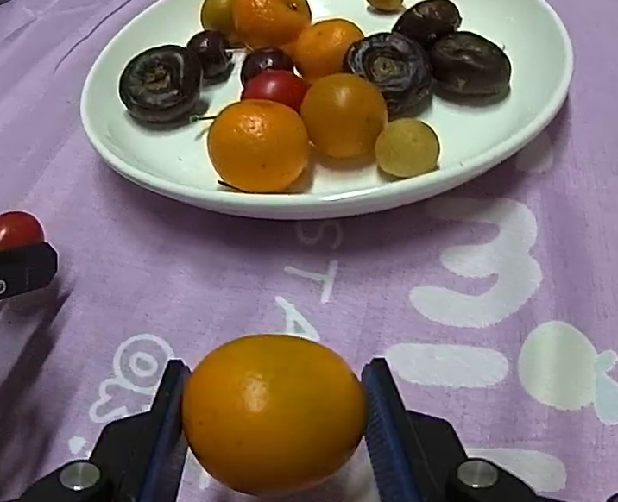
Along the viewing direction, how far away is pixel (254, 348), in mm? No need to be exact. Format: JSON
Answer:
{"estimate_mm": 107}
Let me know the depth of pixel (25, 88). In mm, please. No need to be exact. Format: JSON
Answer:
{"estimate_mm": 338}
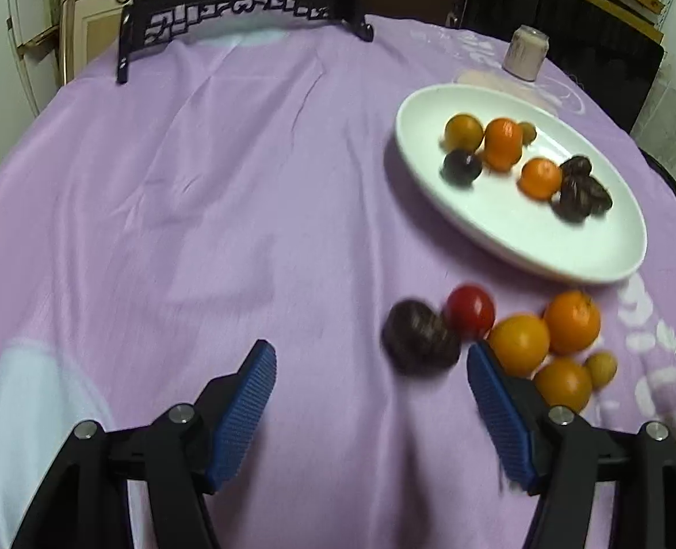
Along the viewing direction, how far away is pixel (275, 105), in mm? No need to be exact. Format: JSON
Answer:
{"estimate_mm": 309}
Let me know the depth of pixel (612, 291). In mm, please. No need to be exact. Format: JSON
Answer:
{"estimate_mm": 230}
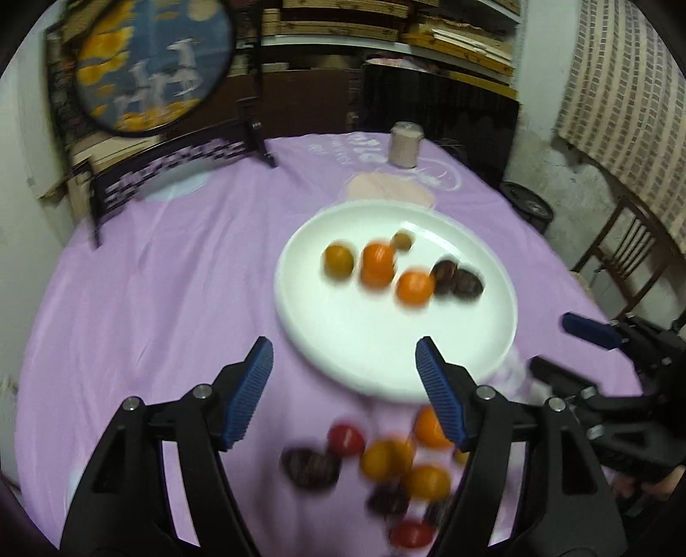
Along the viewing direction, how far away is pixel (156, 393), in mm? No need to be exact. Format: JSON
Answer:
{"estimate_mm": 175}
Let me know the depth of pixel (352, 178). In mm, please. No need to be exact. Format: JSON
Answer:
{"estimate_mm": 458}
